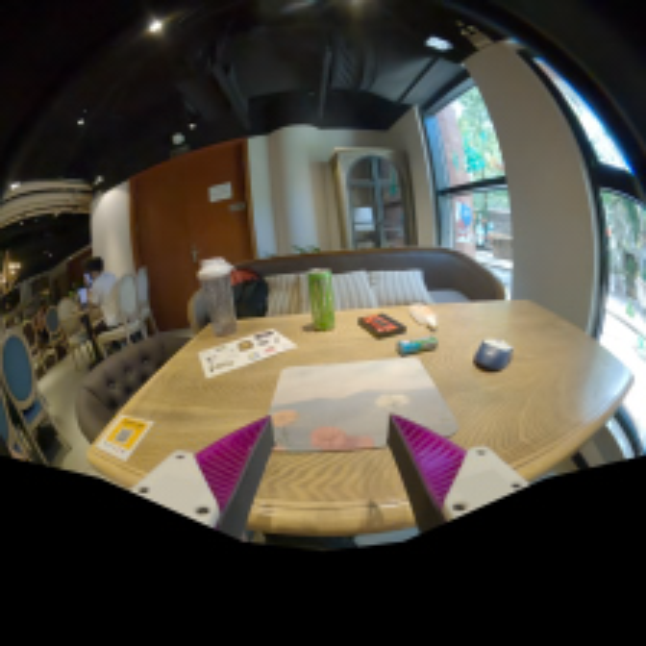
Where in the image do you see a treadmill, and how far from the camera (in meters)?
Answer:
Not in view.
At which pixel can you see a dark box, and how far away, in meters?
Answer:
(382, 327), 0.59 metres
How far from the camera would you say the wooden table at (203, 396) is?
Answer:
0.41 metres.
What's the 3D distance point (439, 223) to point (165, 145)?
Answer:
3.85 metres.
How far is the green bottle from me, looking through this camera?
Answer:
0.62 metres.
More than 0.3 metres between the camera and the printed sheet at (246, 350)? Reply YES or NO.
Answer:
YES.
